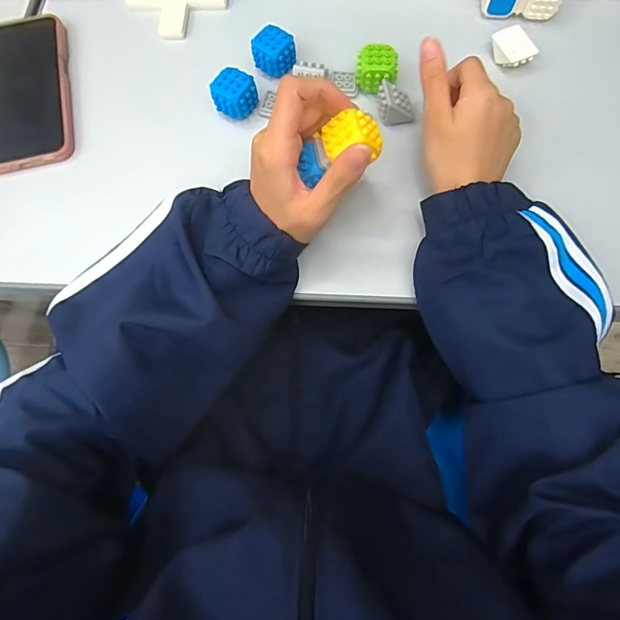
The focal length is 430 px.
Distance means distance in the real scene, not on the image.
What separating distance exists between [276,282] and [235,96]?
176mm

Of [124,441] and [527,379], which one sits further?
[124,441]

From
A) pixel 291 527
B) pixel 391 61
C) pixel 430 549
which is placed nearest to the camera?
pixel 291 527

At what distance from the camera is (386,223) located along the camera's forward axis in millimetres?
364

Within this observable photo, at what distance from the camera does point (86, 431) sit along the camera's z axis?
0.306m

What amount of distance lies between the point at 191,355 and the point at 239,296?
0.188ft

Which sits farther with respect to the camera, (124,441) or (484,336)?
(124,441)

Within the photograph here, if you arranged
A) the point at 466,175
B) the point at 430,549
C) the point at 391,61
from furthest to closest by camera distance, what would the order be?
the point at 391,61
the point at 466,175
the point at 430,549

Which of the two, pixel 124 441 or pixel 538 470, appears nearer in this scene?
pixel 538 470

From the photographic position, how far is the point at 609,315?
313 mm

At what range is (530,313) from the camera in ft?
0.968

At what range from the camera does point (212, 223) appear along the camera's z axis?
330 millimetres

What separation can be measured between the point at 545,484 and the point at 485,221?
0.174 metres

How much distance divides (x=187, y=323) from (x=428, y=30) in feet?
1.238

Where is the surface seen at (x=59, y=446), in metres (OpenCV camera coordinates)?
(-0.162, 0.086, 0.300)

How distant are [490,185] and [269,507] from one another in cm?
26.4

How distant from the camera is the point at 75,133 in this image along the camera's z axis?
1.312ft

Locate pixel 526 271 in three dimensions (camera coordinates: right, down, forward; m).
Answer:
(0.156, -0.029, 0.301)

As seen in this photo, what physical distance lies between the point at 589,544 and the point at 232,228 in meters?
0.298

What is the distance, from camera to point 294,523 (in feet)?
0.812

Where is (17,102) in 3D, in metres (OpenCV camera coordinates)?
(-0.268, -0.192, 0.390)

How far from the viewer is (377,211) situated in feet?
1.204

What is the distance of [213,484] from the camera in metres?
0.306
